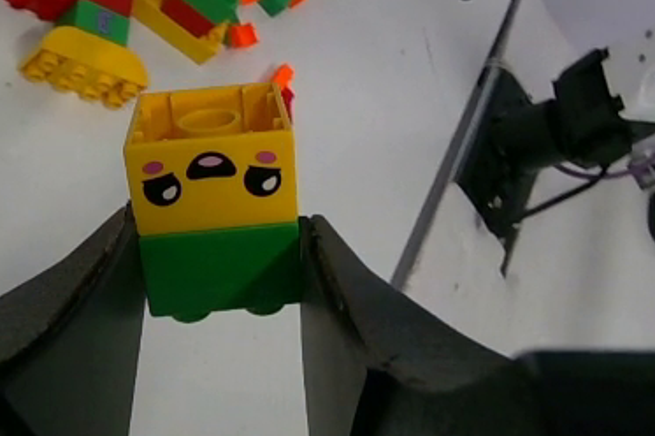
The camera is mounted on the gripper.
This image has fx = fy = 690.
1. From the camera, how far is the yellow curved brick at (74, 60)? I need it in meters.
around 0.355 meters
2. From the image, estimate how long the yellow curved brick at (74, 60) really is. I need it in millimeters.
around 62 millimeters
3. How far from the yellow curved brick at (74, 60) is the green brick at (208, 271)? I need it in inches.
around 9.6 inches
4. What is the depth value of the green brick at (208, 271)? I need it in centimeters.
around 13.7 centimeters
